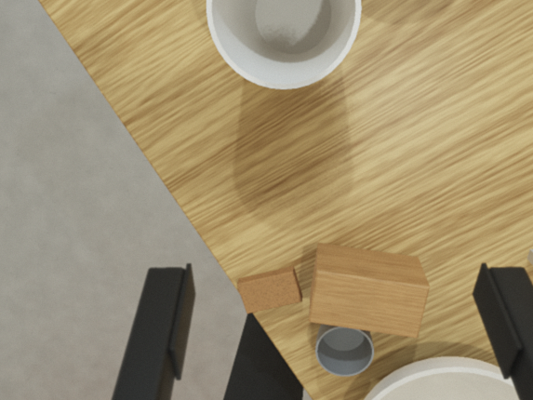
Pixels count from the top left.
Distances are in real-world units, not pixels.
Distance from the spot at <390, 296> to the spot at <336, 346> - 10cm
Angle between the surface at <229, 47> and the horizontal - 82°
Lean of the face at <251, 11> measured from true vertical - 9°
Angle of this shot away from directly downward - 18°
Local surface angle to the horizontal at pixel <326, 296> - 0°
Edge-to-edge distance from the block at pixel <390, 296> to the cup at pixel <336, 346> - 1cm
